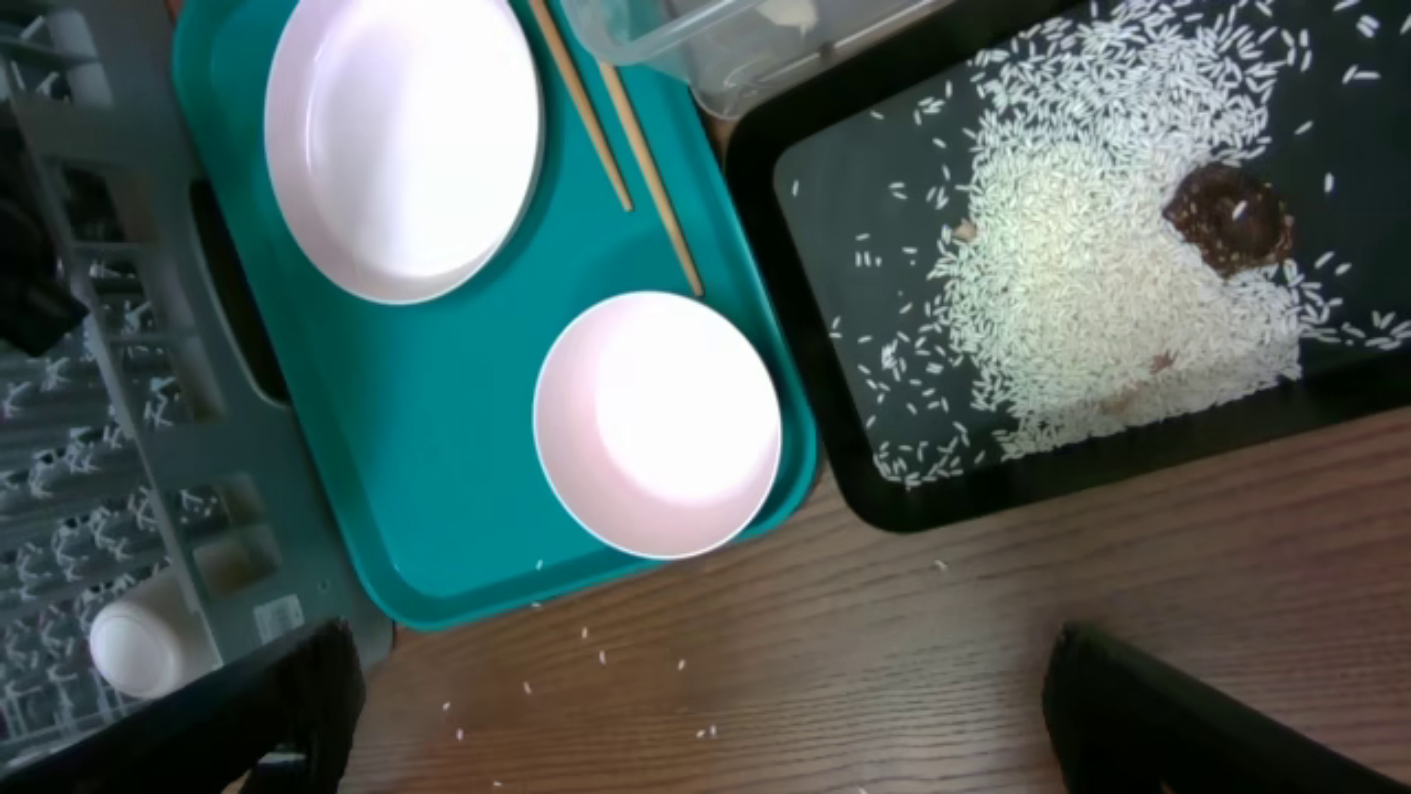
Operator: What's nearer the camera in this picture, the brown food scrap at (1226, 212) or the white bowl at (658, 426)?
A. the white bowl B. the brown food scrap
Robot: B
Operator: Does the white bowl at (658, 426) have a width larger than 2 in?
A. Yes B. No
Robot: A
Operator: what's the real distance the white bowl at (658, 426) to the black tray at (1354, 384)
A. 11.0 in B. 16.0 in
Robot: A
